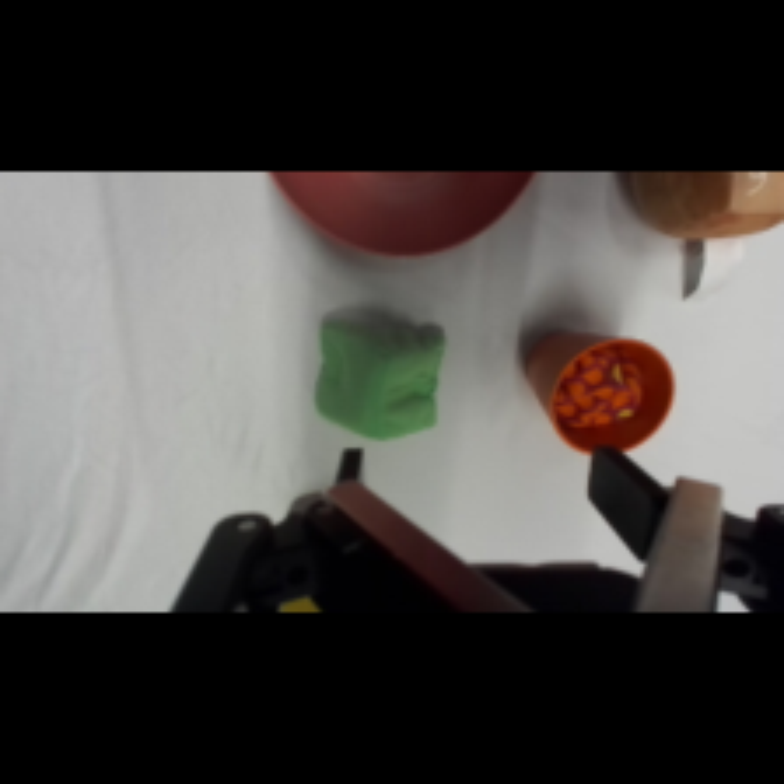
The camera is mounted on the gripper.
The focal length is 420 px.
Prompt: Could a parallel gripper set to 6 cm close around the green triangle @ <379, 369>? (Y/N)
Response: N

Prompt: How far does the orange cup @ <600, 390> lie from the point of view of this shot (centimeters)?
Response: Its depth is about 28.2 cm.

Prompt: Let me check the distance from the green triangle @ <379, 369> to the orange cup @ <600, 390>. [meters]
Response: 0.149 m

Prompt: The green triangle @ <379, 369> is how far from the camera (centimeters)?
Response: Close to 29.7 cm.

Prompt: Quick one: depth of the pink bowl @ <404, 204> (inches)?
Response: It's about 11.4 in away.

